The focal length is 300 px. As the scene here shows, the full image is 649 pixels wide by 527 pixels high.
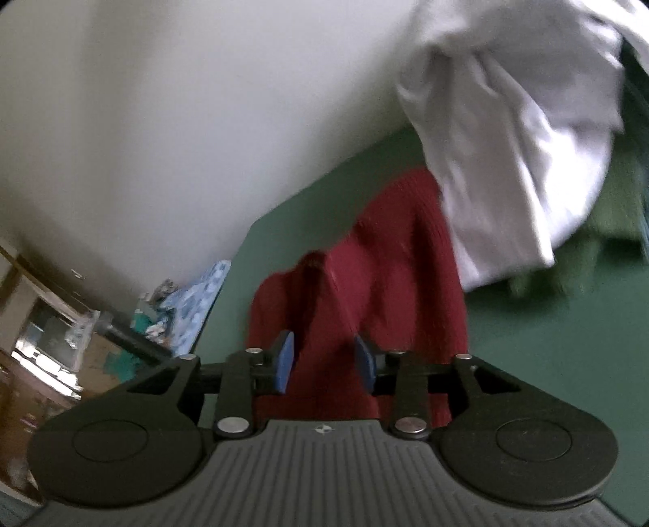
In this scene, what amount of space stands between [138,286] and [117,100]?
0.899 m

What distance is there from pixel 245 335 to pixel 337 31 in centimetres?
46.5

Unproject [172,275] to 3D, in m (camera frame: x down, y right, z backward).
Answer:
(0.055, -0.576, -1.040)

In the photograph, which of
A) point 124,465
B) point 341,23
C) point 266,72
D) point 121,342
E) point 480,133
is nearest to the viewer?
point 124,465

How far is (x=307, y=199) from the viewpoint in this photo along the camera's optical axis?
534mm

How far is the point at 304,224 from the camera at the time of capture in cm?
47.6

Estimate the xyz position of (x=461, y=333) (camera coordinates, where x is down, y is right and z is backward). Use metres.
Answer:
(0.043, 0.082, -0.161)

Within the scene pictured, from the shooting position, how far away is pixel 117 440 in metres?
0.040

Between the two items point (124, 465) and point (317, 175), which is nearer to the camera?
point (124, 465)

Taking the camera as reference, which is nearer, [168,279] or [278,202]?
[278,202]

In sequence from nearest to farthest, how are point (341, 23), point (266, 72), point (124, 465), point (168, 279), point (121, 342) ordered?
point (124, 465) < point (341, 23) < point (266, 72) < point (121, 342) < point (168, 279)

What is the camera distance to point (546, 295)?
14.3 centimetres

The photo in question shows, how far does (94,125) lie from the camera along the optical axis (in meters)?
0.542

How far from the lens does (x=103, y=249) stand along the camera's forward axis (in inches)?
41.03

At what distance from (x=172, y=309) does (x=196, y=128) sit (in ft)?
1.751

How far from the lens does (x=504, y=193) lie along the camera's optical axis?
0.152 metres

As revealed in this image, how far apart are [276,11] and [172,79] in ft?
0.834

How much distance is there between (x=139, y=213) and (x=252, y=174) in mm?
463

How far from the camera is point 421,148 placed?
1.187ft

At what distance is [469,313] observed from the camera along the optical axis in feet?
0.591

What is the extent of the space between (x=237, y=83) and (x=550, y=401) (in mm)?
570

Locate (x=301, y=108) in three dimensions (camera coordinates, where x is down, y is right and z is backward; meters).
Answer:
(-0.265, -0.039, -0.471)

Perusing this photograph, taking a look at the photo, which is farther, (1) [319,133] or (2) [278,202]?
(2) [278,202]
